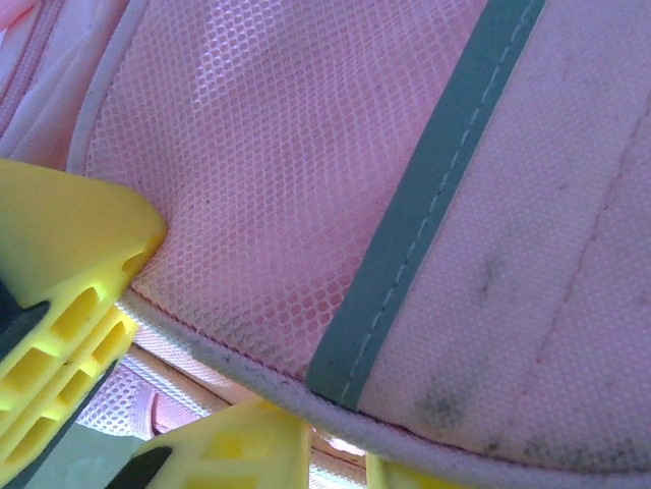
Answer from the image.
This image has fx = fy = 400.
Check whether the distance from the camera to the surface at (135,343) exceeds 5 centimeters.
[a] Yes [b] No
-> a
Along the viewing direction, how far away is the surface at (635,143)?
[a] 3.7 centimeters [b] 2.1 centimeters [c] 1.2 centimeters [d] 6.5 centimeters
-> d
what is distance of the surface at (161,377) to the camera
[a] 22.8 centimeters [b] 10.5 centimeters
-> b
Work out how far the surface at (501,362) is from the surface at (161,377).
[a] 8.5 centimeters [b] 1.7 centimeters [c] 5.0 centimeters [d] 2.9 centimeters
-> a
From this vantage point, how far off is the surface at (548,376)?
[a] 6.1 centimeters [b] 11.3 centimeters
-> a
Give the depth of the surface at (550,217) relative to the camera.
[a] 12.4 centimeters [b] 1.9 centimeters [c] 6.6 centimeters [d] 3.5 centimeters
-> c
